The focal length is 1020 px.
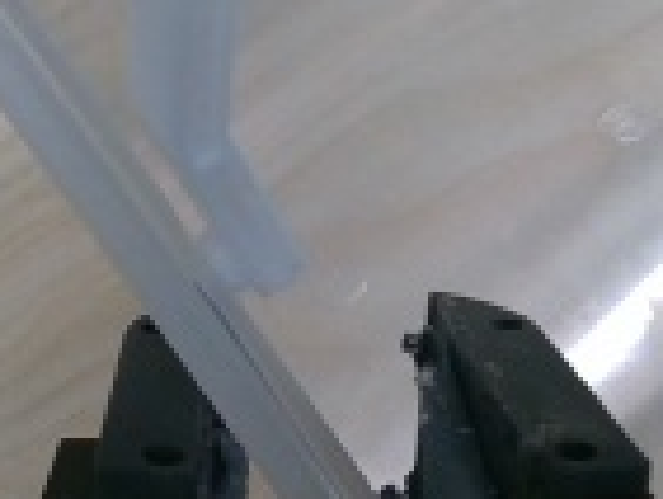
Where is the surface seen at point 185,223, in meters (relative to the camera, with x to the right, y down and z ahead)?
(-0.025, -0.004, 0.173)

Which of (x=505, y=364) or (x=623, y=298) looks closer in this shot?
(x=505, y=364)

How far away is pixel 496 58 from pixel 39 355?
93 mm

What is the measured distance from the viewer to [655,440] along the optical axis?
18.2cm

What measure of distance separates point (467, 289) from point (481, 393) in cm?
8.7

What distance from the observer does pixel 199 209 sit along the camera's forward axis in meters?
0.174

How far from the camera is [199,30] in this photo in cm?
17.6

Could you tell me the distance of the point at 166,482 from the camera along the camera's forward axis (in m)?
0.076

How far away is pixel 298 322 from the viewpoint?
17.5cm

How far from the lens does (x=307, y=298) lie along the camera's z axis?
17.5 cm

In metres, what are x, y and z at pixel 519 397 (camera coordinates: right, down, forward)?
(0.016, 0.013, 0.088)

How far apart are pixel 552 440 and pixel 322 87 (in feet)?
0.353

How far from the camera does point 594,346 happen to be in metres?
0.182

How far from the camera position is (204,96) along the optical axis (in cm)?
17.5

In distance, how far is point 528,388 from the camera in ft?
0.296

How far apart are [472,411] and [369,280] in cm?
8.3

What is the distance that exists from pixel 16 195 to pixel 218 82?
0.039 metres

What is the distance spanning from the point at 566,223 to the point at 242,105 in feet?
0.195

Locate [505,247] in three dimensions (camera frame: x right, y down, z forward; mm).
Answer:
(30, 0, 180)
